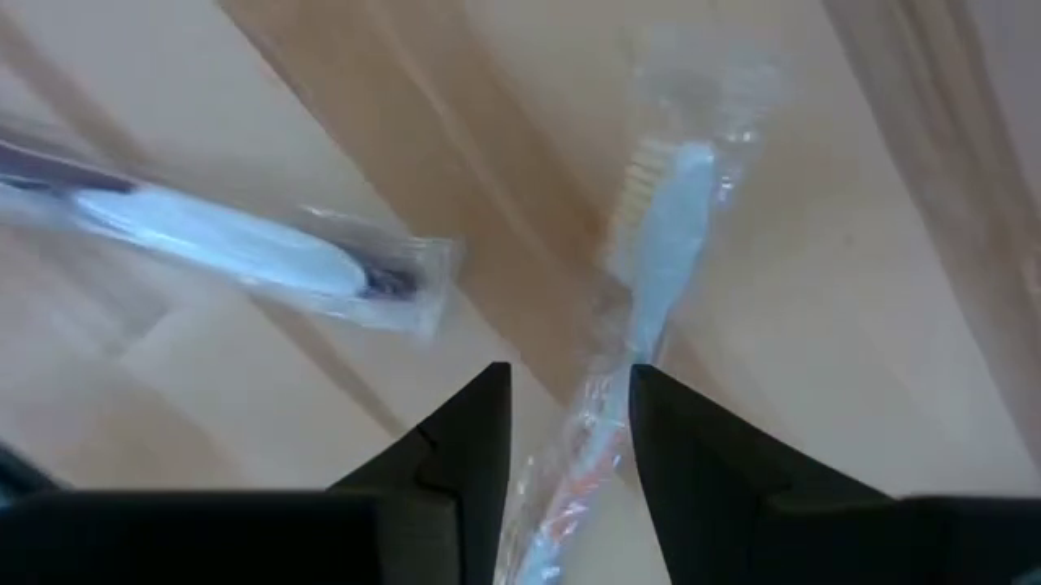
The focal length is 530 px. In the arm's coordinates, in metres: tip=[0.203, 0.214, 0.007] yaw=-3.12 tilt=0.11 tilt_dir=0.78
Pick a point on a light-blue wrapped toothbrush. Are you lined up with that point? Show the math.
Light-blue wrapped toothbrush: at (651, 244)
Where the gripper would land: (569, 336)
Gap right in the picture ≈ 0.017 m
Gap up in the picture ≈ 0.024 m
Picture right, in the arm's axes = (cos(yaw), sin(yaw)) = (cos(-3.12), sin(-3.12)) = (-1.000, -0.022)
Picture up, in the arm's axes = (-sin(yaw), cos(yaw)) = (0.022, -1.000)
Move = gap right × picture right + gap up × picture up = 0.017 × (-1.000, -0.022) + 0.024 × (0.022, -1.000) = (-0.016, -0.024) m
Goal = tip + move = (0.203, 0.214) + (-0.016, -0.024) = (0.187, 0.190) m
Distance to move = √((-0.016)² + (-0.024)²) = 0.029 m
Lined up (within 0.02 m)? 0.029 ≥ 0.02, so no
